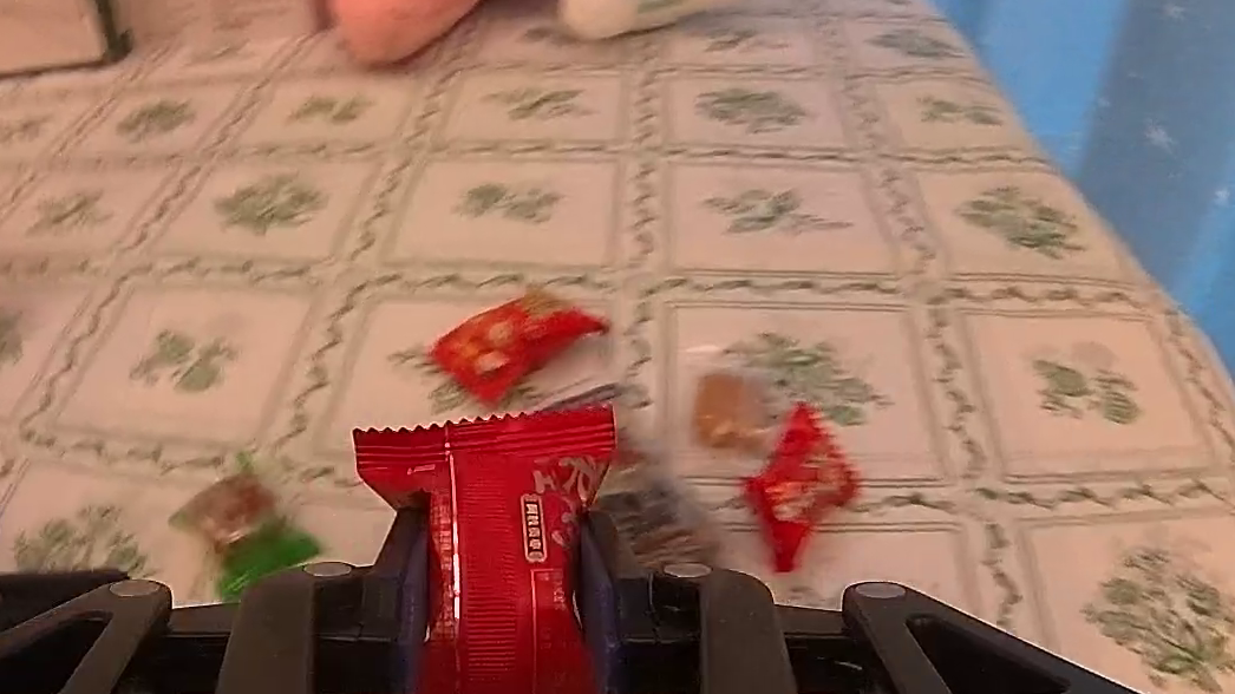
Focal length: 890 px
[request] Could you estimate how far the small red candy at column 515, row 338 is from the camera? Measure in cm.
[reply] ~26.4cm.
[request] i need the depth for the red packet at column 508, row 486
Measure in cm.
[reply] ~13.9cm.
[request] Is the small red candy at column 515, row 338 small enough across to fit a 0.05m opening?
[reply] Yes.
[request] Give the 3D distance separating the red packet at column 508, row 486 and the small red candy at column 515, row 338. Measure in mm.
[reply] ~126mm.
